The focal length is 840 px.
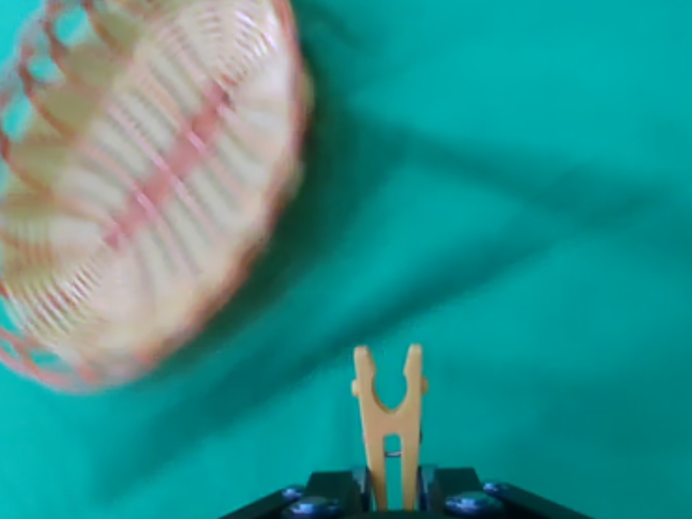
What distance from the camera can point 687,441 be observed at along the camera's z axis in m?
0.263

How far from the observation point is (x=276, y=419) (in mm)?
359

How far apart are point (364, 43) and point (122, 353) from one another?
166 mm

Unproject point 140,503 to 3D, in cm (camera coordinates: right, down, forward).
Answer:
(-9.7, 11.5, 41.0)

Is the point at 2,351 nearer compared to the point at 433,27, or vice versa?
the point at 433,27

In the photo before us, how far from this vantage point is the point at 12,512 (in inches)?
18.35

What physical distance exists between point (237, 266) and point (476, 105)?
0.362ft

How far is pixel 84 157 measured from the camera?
0.400 metres

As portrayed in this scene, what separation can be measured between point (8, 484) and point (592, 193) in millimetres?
352

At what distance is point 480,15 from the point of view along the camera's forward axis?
0.293m

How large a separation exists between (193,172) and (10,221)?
10.2 cm

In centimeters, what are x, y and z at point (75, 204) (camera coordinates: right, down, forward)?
(-12.6, -2.6, 40.5)

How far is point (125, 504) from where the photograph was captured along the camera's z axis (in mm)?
416

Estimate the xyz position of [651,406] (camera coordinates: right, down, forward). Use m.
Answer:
(0.099, 0.048, 0.268)

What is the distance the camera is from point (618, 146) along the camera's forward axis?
10.55 inches

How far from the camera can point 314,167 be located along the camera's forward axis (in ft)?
1.108

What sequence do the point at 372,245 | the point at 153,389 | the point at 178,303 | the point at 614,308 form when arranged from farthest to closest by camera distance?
the point at 153,389 → the point at 178,303 → the point at 372,245 → the point at 614,308

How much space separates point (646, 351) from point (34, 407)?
0.318 metres

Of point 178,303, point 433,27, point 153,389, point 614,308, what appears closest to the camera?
point 614,308

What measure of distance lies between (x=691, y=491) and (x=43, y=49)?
316mm

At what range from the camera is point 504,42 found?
0.288m

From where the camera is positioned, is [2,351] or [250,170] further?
[2,351]

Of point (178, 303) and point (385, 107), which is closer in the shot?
point (385, 107)
